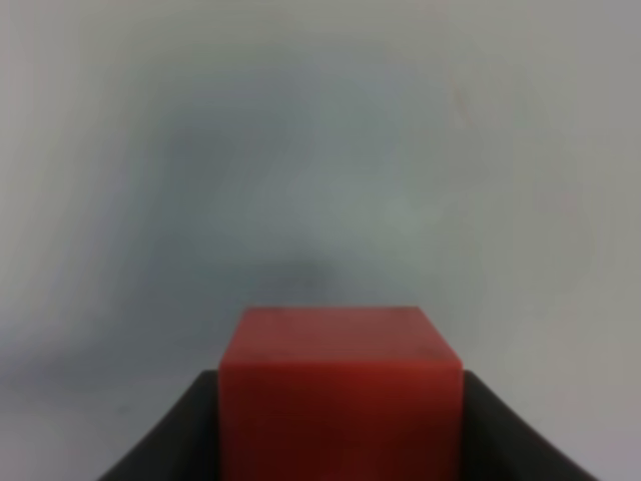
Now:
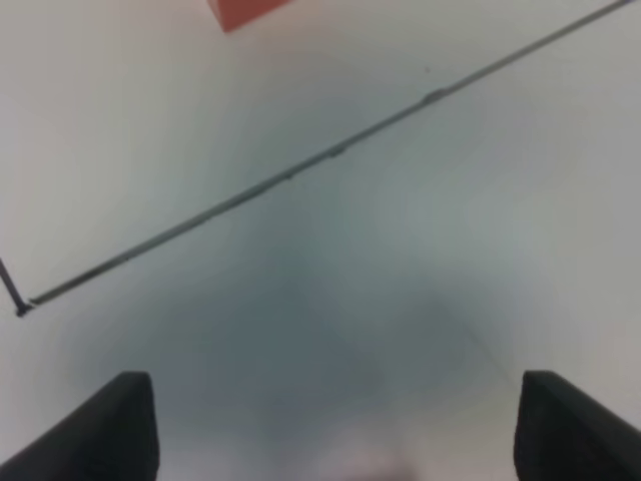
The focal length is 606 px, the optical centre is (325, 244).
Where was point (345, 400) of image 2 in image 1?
[359, 105]
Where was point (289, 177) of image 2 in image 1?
out of view
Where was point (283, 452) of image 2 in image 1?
[298, 129]
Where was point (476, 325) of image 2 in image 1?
[481, 79]
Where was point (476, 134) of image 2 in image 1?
out of view
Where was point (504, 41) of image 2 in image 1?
out of view
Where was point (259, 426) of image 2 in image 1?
[282, 101]
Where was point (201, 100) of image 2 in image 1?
out of view
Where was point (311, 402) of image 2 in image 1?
[331, 97]
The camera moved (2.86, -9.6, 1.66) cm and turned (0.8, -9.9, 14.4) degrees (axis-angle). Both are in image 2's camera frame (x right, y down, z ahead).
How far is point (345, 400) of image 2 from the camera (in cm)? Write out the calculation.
Match in image 1: (359, 105)
Lens distortion: small
Without the rotation = (359, 105) rotated by (-0.8, 9.9, -14.4) degrees = (429, 94)
Disparity in y = 94 - 400 = -306 px
Pixels from centre = 94 - 244 = -150 px
Depth = (focal length · move down - pixels from centre · move ahead) / disparity = (606 · (-9.6) - (-150) · 1.66) / (-306) = (-5817.6 - (-249)) / (-306) = -5568.6 / (-306) = 18.2 cm
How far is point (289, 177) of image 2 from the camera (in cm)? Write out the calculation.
Match in image 1: out of view, so can't triangulate
Depth by eye ≈ 18.9 cm
